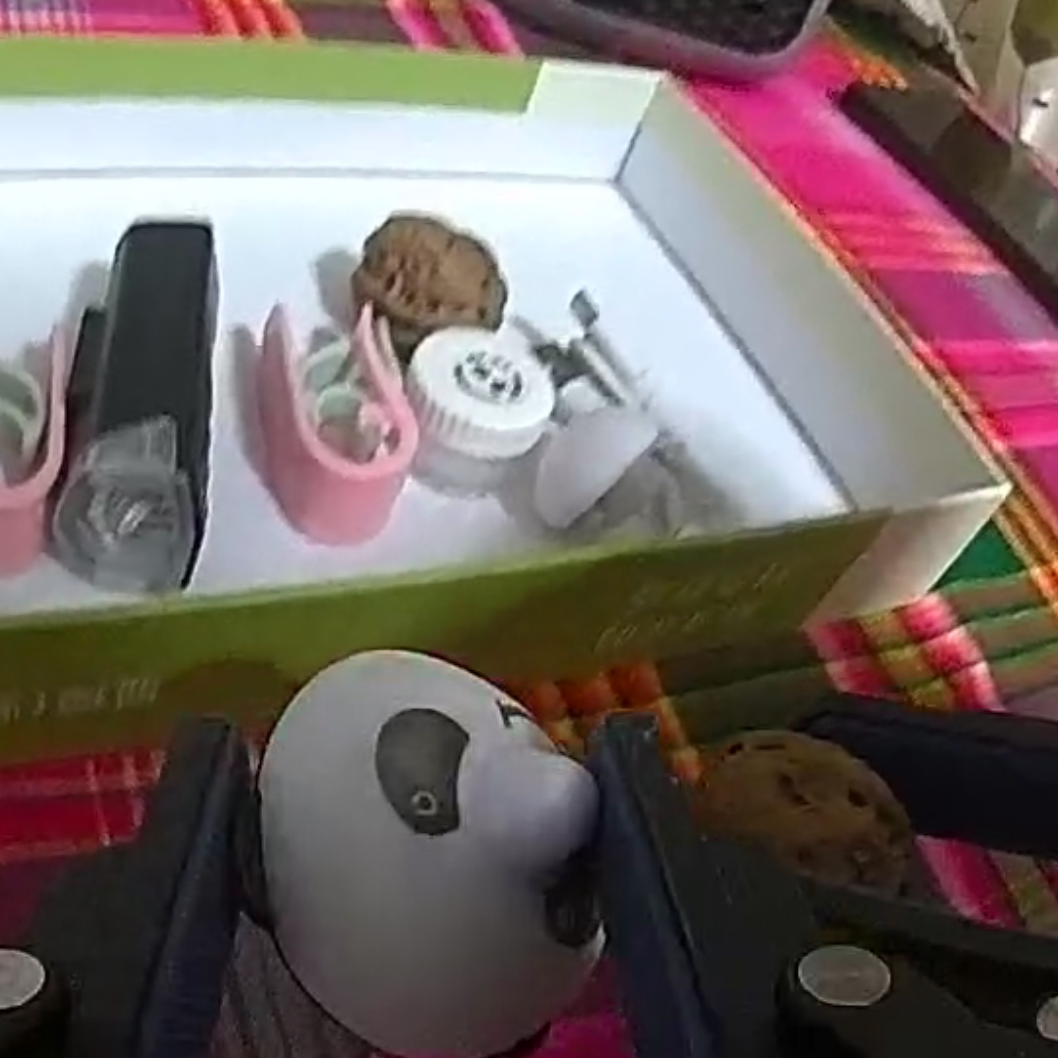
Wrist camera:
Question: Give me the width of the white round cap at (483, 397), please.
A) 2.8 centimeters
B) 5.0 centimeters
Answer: A

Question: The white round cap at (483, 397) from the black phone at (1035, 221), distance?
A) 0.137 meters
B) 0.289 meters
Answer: B

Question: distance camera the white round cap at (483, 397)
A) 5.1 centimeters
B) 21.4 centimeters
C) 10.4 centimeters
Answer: B

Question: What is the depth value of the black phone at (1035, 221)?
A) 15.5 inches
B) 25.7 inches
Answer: A

